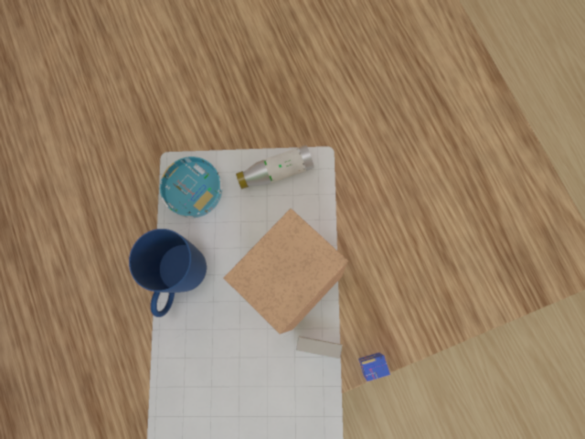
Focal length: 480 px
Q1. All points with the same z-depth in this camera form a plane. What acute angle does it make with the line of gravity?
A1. 78°

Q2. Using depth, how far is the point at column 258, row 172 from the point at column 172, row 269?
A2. 223mm

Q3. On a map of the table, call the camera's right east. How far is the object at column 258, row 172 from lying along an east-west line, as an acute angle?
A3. 19°

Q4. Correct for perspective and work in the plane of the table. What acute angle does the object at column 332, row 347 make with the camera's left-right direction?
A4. 10°

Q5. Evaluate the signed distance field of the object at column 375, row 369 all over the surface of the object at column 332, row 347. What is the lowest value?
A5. 30mm

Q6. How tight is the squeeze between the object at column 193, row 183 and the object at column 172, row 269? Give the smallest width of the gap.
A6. 45mm

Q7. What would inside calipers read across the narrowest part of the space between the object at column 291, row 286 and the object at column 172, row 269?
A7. 77mm

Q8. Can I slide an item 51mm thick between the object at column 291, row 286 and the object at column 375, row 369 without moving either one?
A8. yep

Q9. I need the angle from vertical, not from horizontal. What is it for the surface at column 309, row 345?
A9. 90°

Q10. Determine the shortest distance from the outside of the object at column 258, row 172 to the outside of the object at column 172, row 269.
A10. 125mm

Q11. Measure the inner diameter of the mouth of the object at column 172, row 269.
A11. 91mm

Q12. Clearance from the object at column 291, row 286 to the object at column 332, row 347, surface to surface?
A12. 15mm

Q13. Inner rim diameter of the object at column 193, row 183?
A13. 102mm

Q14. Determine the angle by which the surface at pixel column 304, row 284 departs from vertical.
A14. 90°

